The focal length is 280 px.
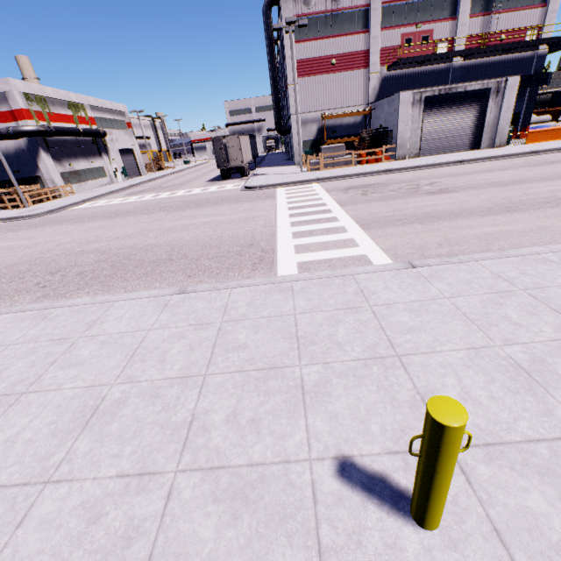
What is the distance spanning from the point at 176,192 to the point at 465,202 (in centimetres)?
2171

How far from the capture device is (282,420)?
3076 millimetres

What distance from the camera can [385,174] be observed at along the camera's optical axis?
63.5 feet

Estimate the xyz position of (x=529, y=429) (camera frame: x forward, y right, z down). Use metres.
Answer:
(2.68, 2.37, 1.42)

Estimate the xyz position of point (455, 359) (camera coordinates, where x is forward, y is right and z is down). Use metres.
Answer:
(3.55, 2.21, 1.00)

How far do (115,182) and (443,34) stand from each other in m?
43.4

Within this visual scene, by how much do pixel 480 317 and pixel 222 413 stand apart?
3.94 metres

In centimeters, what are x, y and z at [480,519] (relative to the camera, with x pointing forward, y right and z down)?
(212, 152, 181)

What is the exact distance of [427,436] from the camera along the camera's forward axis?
1737 mm

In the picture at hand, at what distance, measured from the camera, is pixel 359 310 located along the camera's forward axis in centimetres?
476

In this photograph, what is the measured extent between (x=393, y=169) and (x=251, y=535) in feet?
71.1

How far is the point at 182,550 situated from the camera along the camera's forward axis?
85.4 inches

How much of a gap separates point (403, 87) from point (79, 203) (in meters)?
32.9

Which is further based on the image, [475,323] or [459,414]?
[475,323]

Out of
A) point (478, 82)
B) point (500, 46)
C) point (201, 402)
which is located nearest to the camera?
point (201, 402)

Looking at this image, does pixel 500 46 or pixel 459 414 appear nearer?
pixel 459 414

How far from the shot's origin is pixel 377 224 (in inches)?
381

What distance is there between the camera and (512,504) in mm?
2184

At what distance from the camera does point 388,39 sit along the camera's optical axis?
2644 cm

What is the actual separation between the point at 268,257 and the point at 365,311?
4.08 m

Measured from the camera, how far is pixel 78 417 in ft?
11.3

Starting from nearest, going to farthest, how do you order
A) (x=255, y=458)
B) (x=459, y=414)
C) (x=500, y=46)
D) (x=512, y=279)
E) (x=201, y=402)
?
(x=459, y=414) < (x=255, y=458) < (x=201, y=402) < (x=512, y=279) < (x=500, y=46)

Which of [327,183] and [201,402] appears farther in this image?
[327,183]
